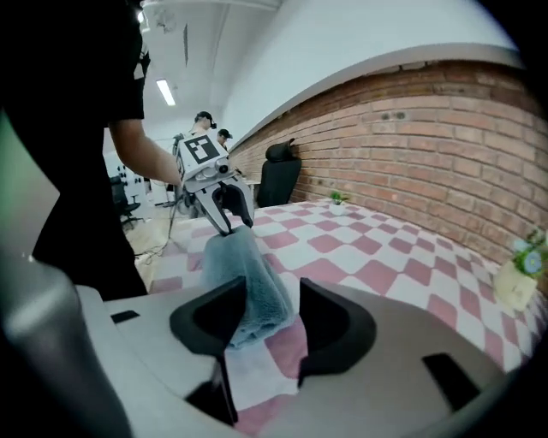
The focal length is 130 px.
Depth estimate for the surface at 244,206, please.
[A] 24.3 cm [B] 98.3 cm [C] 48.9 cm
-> A
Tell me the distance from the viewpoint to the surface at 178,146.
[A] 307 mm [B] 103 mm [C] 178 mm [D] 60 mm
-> C
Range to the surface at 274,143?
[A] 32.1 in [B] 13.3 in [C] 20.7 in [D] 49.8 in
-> D
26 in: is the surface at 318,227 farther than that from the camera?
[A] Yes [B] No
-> B
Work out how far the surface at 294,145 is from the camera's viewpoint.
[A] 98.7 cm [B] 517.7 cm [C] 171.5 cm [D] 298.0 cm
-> A
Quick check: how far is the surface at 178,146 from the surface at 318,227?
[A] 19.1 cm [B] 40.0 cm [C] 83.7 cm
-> B
